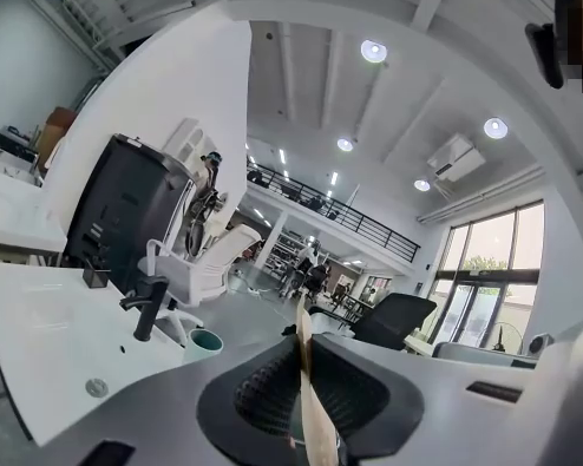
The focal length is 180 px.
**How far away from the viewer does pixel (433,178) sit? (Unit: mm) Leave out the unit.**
4639

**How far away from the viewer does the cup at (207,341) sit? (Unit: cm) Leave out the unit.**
34.8

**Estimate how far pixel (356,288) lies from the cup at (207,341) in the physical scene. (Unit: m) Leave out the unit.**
6.731

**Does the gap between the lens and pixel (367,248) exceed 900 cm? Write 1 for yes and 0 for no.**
0

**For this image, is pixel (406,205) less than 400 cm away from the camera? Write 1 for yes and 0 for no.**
0

